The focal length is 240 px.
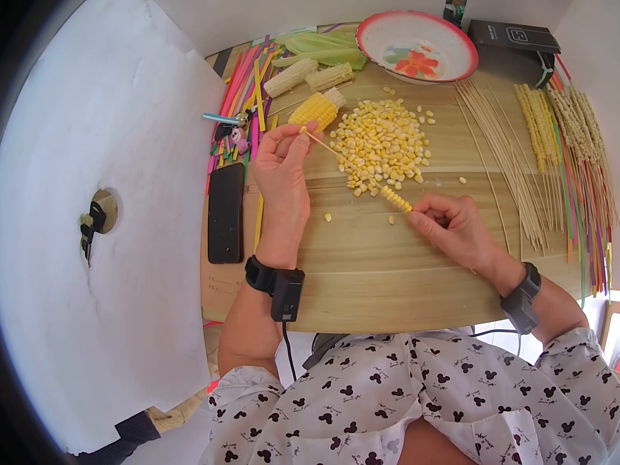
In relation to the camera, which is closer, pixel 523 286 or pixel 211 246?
pixel 523 286

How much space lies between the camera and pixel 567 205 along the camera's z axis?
0.702ft

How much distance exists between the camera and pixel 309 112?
1.021 feet

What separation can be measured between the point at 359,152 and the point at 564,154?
397 millimetres

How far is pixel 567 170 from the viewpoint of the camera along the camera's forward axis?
0.218 meters

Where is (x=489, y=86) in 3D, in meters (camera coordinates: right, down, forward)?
(0.313, -0.272, 0.278)

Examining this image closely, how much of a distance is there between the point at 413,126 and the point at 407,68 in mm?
136

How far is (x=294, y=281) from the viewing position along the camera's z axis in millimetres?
255

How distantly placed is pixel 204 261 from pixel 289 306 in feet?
0.671

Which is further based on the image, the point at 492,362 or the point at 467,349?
the point at 467,349

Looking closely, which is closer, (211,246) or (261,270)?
(261,270)

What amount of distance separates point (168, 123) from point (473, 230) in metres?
0.448

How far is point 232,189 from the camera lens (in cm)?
37.1

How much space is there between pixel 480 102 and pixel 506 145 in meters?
0.091

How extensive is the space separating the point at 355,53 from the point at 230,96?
25.2cm

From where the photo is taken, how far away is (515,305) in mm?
185

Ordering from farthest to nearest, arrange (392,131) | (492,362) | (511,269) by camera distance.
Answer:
(392,131) > (511,269) > (492,362)

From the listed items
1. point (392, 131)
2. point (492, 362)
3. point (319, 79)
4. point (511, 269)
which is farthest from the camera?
point (319, 79)

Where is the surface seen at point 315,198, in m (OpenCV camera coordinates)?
(0.008, -0.050, 0.349)

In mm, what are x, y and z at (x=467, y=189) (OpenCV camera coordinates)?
(226, -63, 286)

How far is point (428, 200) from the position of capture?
249 millimetres

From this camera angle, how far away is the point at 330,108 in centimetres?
31.3

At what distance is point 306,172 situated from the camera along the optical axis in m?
0.356
